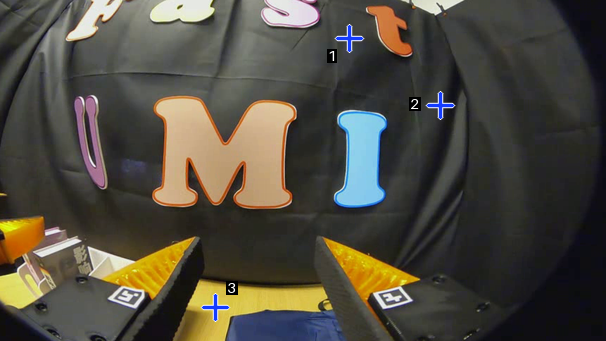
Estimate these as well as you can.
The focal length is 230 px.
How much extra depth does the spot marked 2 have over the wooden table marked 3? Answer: 21.7 cm
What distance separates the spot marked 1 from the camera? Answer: 62.1 cm
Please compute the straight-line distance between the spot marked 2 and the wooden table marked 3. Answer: 104.7 cm
